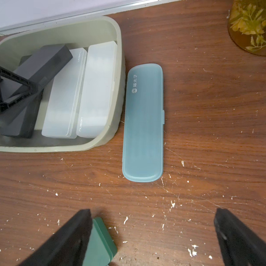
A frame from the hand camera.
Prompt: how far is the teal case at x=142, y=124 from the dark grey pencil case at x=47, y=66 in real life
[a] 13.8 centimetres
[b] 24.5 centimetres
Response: [b] 24.5 centimetres

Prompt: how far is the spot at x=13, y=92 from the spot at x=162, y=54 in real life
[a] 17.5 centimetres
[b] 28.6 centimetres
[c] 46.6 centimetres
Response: [b] 28.6 centimetres

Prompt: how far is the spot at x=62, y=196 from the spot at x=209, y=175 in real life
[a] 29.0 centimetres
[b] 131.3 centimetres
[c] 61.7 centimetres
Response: [a] 29.0 centimetres

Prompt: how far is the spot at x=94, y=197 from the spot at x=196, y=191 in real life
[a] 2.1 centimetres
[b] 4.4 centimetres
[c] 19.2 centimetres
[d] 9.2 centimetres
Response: [c] 19.2 centimetres

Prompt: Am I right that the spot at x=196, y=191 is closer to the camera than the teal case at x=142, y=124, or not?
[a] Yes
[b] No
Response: [a] Yes

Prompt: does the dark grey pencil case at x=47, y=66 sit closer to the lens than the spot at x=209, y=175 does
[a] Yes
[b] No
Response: [b] No

